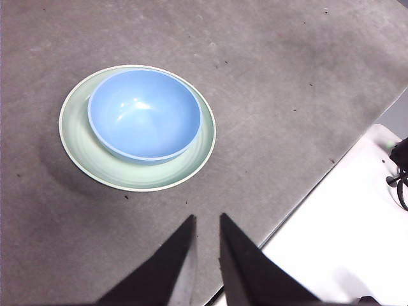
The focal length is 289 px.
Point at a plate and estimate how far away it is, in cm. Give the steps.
Location: (198, 149)
Edge pixels: (59, 128), (215, 128)
Size in pixels = 215 - 59 = 156 px
Actual size ~ 20.1 cm
Depth = focal length * actual size / size in pixels = 289 * 20.1 / 156 = 37.2 cm
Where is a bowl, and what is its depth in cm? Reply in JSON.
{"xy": [145, 113], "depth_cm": 41.3}
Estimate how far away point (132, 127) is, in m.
0.401
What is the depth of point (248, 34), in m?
0.573
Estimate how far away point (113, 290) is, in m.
0.072
